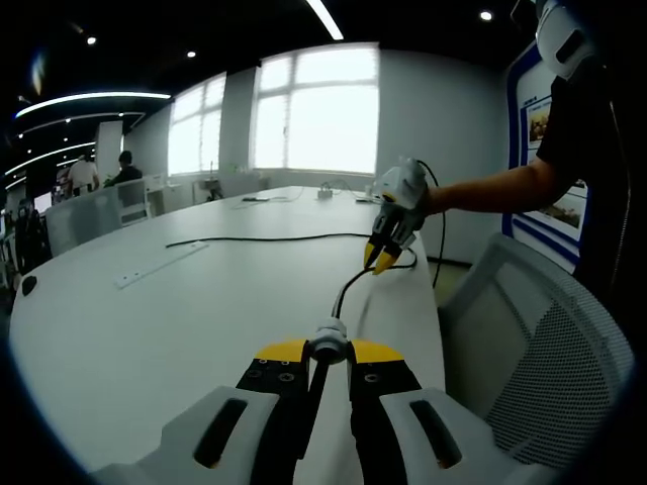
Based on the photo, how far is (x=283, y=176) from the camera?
8.814ft

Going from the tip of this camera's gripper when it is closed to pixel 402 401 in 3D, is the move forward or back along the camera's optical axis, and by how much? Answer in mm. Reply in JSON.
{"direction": "back", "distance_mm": 64}

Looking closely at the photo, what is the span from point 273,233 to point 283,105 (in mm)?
2569

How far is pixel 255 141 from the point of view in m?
2.709

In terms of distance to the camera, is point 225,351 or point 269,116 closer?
point 225,351

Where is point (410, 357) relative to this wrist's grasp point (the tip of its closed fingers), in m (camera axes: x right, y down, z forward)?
(0.101, 0.083, 0.113)

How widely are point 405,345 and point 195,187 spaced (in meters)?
3.549

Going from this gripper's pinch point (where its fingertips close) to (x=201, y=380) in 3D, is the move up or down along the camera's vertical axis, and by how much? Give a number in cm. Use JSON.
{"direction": "down", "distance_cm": 9.1}

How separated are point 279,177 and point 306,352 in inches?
112.07

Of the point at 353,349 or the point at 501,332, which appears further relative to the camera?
the point at 501,332

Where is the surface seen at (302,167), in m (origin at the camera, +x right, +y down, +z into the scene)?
(-0.317, -0.984, 2.594)

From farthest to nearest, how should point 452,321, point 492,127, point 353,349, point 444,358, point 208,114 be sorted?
point 208,114 > point 492,127 > point 452,321 > point 444,358 > point 353,349

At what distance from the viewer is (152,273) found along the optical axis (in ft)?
1.177

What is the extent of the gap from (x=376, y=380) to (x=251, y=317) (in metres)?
0.263

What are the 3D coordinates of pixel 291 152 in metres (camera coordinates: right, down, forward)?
(-0.467, -1.200, 2.577)

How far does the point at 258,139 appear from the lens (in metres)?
2.677

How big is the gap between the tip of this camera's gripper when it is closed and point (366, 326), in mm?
187

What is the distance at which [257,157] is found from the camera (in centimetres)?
276.6

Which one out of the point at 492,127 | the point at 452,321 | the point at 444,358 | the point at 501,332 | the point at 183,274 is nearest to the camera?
the point at 501,332

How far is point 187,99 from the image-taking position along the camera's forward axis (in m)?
2.839

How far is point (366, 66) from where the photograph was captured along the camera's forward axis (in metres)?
1.895

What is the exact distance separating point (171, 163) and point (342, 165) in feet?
12.042

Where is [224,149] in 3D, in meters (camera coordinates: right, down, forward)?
(-1.591, -1.480, 2.815)

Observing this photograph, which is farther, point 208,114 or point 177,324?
point 208,114

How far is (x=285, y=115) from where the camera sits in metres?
2.437

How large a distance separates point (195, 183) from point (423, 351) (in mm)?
3562

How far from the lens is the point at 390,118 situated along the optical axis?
203.0 cm
